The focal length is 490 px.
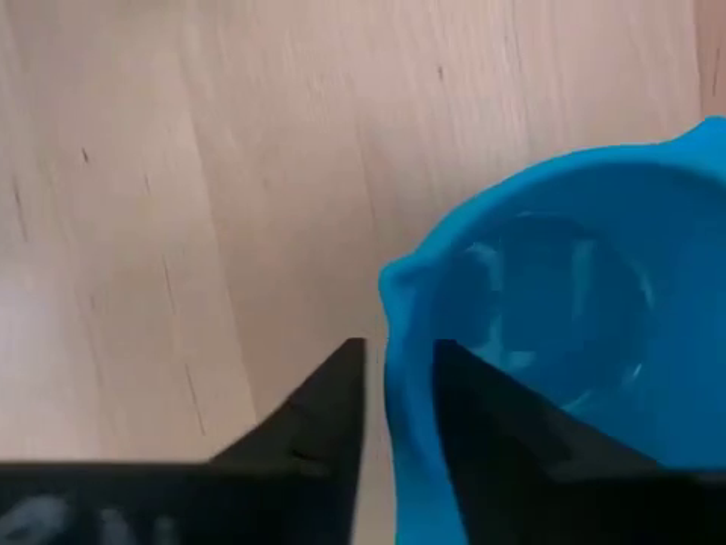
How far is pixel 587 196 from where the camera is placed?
0.103 m

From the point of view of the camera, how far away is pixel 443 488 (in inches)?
3.62

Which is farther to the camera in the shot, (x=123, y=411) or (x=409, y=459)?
(x=123, y=411)

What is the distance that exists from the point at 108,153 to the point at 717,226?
0.151 metres

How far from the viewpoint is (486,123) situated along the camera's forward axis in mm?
137

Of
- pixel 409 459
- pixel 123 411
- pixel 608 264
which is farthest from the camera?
pixel 123 411

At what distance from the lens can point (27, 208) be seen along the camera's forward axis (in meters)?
0.143

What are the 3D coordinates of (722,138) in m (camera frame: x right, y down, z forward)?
(0.061, -0.023, 0.084)

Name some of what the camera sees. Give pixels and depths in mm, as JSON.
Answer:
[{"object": "light blue cup", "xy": [596, 317], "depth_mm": 130}]

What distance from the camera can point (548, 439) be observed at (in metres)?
0.062

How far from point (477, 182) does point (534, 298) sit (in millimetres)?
36

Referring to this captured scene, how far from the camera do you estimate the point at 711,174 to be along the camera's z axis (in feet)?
0.269

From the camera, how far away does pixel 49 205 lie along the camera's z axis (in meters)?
0.143

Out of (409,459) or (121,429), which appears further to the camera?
(121,429)

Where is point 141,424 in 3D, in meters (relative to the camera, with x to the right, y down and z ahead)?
(-0.070, 0.048, 0.152)

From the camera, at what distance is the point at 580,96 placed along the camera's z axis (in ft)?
0.444

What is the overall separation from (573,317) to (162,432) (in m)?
0.127

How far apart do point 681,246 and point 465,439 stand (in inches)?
2.60
